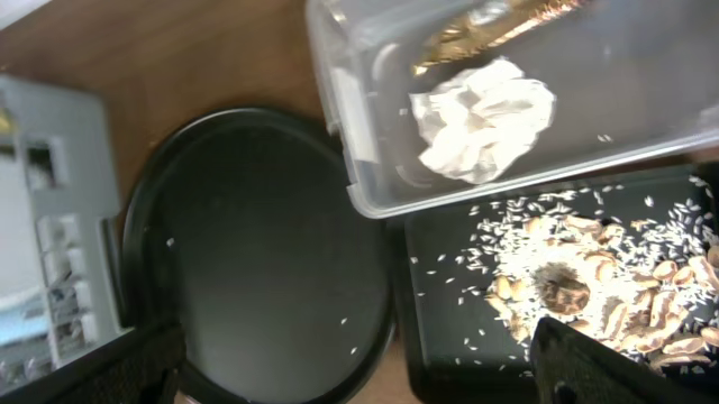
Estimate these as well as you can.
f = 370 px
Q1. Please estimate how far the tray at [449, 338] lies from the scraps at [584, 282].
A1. 5.2 inches

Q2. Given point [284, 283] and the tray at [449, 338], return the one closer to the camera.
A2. the tray at [449, 338]

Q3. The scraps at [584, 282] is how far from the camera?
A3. 12.4 inches

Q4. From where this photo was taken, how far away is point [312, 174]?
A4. 15.5 inches

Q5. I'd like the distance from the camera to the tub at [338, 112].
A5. 11.0 inches

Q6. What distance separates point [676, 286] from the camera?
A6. 11.6 inches

